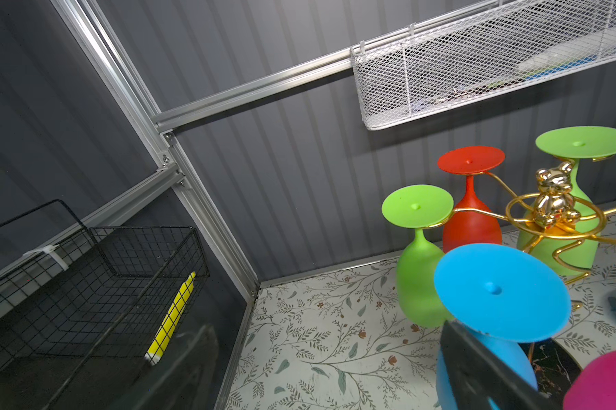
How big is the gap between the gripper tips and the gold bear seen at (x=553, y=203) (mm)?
230 millimeters
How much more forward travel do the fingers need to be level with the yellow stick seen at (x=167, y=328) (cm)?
11.8 centimeters
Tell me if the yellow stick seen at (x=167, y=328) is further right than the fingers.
no
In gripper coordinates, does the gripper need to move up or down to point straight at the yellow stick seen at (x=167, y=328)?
down
